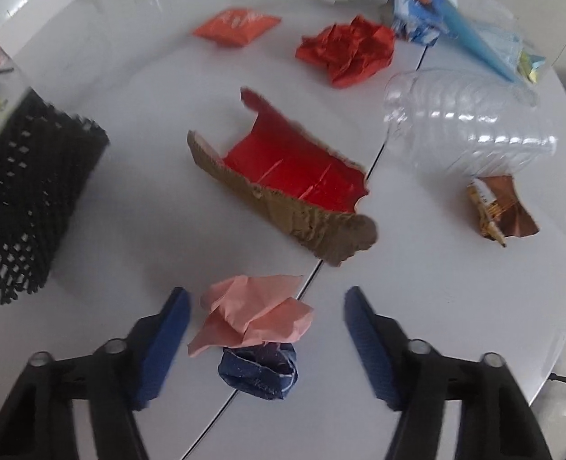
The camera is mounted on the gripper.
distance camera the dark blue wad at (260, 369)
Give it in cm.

That's 10.7 centimetres.

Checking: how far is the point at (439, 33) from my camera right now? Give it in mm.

175 millimetres, roughly.

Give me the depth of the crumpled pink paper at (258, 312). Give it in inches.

That's 4.3 inches.

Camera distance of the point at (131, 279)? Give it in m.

It's 0.155 metres away.

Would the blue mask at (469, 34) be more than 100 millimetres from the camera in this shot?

Yes

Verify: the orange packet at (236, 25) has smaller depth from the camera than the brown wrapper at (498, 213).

No

